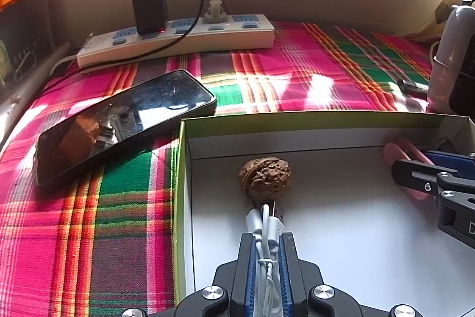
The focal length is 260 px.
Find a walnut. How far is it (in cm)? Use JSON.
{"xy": [264, 178], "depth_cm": 13.7}
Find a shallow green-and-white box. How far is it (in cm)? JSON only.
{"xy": [376, 243], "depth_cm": 14.2}
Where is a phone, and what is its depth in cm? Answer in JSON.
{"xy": [118, 124], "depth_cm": 17.8}
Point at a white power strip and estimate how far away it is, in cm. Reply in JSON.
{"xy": [243, 30], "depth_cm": 27.7}
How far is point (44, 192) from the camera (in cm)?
14.3
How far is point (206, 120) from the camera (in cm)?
14.8
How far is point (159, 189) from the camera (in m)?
0.16
